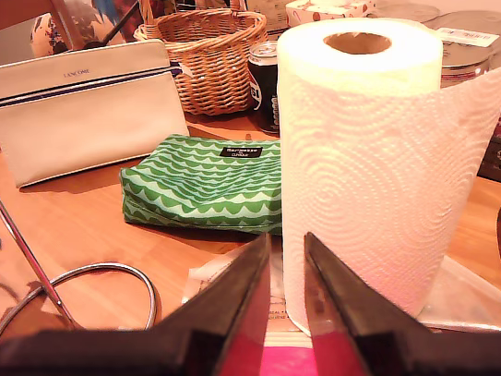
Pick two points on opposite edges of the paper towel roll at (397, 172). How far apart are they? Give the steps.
Real span ≈ 11.2 cm
Edge pixels: (282, 176), (476, 170)
Span in the image = √((476 − 282)² + (176 − 170)²) = 194 px
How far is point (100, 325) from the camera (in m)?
0.352
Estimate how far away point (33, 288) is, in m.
0.394
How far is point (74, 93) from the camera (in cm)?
51.9
